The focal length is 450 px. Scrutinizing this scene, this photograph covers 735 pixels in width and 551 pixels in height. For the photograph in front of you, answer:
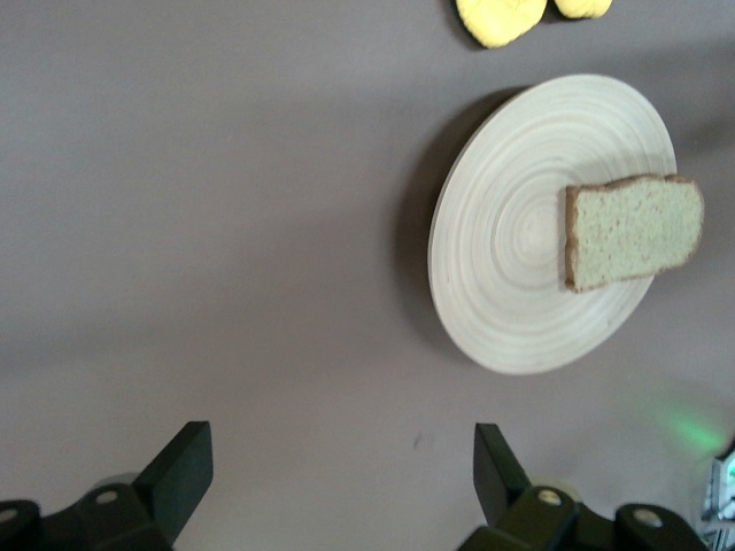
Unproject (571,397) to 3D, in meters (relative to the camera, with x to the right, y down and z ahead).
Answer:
(0.267, 0.156, 0.590)

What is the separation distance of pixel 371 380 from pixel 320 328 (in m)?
0.09

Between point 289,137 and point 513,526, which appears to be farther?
point 289,137

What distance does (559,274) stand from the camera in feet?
1.61

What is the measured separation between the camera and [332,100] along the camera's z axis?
359 mm

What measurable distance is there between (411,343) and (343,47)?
0.932 ft

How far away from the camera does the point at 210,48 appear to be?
317 mm

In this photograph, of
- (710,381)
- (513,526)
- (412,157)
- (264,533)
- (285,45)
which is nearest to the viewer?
(513,526)

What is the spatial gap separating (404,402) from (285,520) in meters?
0.18

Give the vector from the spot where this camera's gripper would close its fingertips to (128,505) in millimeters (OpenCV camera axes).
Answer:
(-45, -11, -63)

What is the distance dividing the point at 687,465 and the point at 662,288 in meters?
0.39

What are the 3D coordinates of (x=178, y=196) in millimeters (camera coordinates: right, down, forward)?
(-148, -64, 341)

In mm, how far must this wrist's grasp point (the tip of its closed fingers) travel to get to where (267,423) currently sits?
295

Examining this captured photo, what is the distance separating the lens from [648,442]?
0.69 metres

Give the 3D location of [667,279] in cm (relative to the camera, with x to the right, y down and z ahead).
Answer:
(39.4, -0.1, 58.6)

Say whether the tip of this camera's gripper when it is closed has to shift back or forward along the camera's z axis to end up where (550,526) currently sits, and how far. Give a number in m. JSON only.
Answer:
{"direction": "back", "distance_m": 0.070}

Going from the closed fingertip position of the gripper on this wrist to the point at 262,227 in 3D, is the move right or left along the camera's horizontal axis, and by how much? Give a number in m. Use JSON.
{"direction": "left", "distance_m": 0.080}

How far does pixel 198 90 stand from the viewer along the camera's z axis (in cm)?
32.3

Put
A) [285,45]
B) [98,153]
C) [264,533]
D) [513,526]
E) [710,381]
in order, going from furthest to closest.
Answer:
1. [710,381]
2. [264,533]
3. [285,45]
4. [98,153]
5. [513,526]

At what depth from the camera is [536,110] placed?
1.293ft

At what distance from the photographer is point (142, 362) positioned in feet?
1.22

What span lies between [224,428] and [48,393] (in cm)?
14.5

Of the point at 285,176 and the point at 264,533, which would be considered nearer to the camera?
the point at 285,176

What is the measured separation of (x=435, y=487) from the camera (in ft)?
1.80

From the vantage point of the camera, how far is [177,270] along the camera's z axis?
0.36m

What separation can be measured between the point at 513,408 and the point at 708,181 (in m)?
0.37

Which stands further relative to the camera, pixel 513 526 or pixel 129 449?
pixel 129 449
